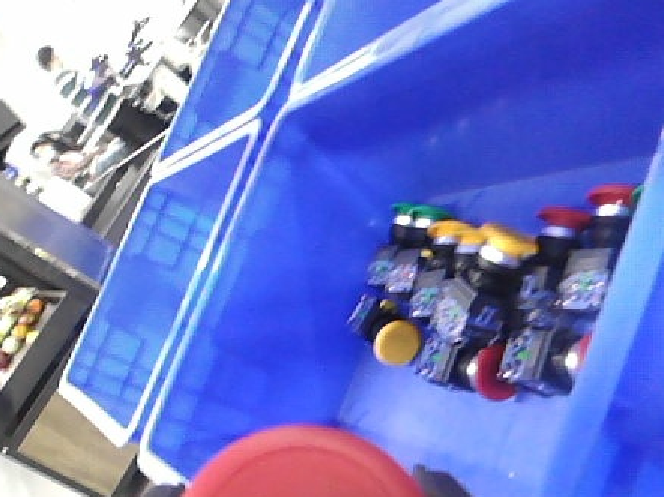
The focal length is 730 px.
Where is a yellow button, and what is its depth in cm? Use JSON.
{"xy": [397, 344], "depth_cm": 59.1}
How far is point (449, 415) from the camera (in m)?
0.53
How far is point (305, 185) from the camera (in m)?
0.65
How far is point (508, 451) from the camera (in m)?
0.46
